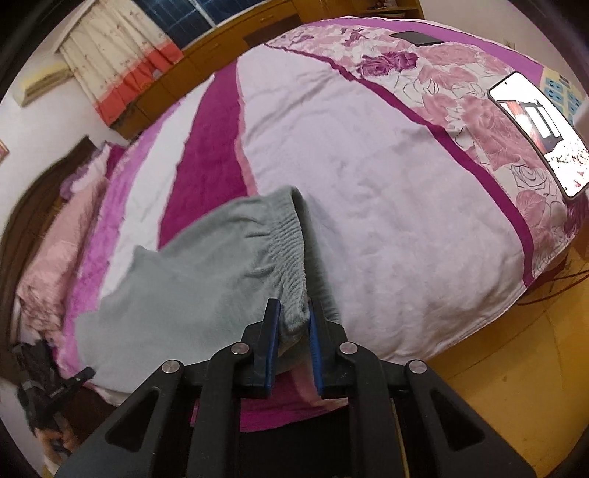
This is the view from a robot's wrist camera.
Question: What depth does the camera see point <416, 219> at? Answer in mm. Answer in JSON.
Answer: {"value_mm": 149}

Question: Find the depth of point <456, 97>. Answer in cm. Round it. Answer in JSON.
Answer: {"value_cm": 17}

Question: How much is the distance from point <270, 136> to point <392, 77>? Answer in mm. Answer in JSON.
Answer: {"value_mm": 198}

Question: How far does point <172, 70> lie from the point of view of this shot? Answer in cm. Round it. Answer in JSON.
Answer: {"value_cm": 147}

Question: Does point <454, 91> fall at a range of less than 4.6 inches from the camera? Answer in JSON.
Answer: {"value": false}

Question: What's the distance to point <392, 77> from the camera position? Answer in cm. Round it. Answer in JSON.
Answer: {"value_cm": 23}

